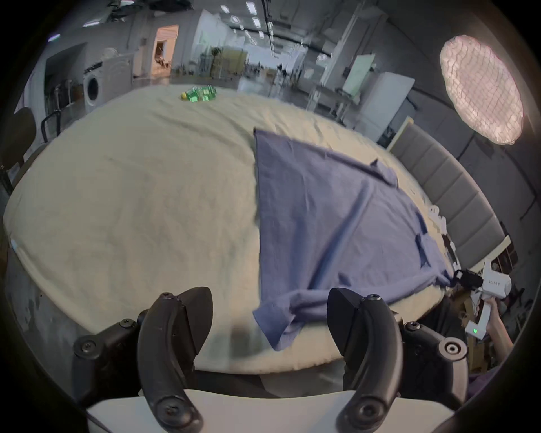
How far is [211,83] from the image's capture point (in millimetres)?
3144

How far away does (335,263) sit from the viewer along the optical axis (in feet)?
0.691

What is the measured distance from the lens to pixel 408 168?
88.5 cm

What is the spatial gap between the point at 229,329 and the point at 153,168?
264 millimetres

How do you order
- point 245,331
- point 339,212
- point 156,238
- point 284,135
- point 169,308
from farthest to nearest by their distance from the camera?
point 284,135
point 339,212
point 156,238
point 245,331
point 169,308

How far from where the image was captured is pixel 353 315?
6.7 cm

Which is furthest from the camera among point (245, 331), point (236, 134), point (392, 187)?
point (392, 187)

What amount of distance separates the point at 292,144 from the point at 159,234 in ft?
1.206

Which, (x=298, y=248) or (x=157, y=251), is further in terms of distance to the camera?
(x=298, y=248)

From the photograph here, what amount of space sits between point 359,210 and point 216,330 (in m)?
0.341

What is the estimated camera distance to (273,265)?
0.616 ft

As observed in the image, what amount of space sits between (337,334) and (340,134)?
2.919ft

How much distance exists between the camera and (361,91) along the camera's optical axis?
2.748 m

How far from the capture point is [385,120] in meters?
2.070

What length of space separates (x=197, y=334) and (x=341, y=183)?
0.397 meters

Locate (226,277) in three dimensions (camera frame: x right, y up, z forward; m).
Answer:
(-0.048, -0.065, 0.163)

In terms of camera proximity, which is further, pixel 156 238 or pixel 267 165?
pixel 267 165

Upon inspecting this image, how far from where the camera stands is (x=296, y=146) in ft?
1.292

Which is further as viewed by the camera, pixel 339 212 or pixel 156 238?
pixel 339 212

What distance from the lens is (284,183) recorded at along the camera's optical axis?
0.930 ft

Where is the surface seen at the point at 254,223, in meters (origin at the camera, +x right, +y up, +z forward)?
(-0.023, -0.009, 0.216)

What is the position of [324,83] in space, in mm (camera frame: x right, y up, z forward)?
(1864, 4690, 4128)

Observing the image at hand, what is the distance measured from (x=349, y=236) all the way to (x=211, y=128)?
1.286ft
